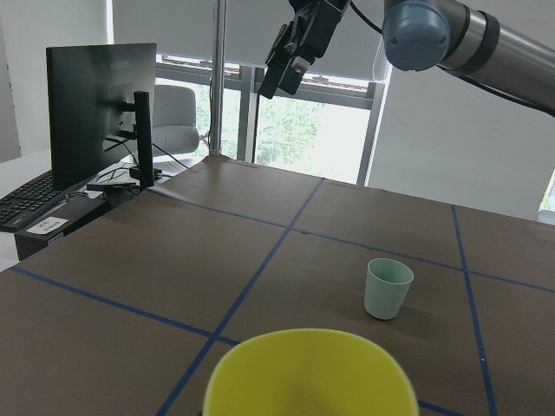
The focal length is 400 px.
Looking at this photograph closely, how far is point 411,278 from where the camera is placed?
672 mm

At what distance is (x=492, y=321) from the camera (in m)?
0.720

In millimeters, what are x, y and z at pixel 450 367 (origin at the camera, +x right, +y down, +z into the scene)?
(261, 239, 607)

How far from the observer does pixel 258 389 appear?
189mm

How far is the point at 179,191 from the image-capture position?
1080 mm

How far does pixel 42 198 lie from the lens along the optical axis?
1069mm

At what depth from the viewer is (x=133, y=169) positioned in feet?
3.831

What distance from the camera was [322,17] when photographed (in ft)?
1.654

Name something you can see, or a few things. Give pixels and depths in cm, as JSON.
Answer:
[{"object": "monitor", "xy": [100, 113], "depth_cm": 98.5}]

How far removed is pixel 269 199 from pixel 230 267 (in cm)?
35.3

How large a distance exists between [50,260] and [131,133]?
0.506m

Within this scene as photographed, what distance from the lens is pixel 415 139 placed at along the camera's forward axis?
2265 mm

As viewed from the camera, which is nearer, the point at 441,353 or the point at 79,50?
the point at 441,353

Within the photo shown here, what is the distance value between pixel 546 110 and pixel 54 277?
810 mm

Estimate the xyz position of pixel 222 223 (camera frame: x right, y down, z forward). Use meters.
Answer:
(-0.130, 0.032, 0.946)

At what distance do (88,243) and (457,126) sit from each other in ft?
6.550

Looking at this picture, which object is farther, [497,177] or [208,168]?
[497,177]

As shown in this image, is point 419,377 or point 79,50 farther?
point 79,50
